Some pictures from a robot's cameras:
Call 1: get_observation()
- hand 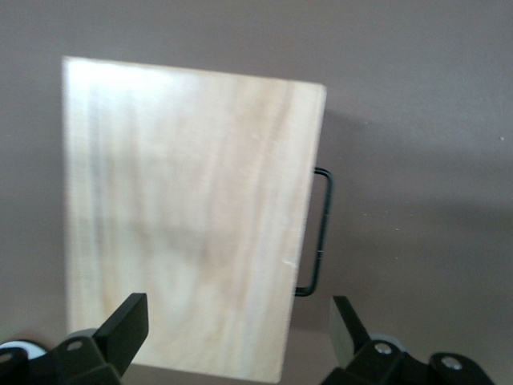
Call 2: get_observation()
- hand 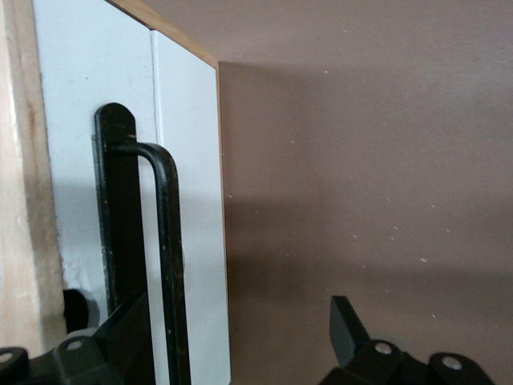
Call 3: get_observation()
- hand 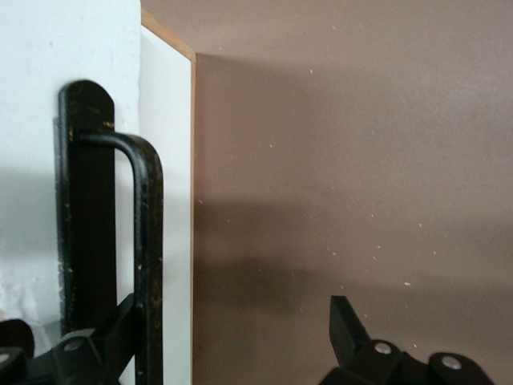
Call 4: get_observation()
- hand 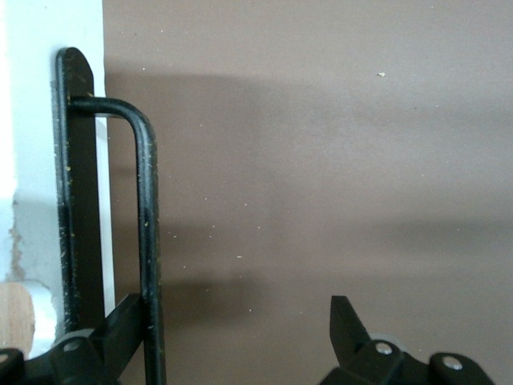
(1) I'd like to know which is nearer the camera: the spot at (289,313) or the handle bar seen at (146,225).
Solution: The handle bar seen at (146,225).
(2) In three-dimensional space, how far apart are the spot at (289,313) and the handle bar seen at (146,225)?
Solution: ~8 inches.
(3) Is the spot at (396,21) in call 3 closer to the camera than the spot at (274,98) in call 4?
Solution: Yes.
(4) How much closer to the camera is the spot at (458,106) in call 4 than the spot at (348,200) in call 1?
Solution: 9 inches.
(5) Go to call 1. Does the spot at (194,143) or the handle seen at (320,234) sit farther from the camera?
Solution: The handle seen at (320,234).
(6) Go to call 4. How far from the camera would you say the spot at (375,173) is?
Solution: ~11 inches.
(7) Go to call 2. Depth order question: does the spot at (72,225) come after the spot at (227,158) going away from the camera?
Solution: No.
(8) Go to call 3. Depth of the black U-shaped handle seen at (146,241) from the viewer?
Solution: ~5 inches.
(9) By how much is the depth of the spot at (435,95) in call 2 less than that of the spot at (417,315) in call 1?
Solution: 12 inches.
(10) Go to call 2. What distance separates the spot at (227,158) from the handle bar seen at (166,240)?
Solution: ~7 inches.
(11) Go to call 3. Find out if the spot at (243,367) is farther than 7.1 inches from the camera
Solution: Yes.
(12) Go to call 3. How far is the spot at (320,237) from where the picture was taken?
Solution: ~10 inches.
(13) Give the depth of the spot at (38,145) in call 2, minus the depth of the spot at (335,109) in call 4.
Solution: -6 inches.
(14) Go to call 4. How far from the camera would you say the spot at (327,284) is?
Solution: ~12 inches.
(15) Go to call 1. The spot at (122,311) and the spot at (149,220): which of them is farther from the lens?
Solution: The spot at (149,220).
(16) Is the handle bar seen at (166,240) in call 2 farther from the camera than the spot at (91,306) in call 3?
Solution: Yes.
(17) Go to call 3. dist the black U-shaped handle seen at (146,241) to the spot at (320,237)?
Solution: ~7 inches.
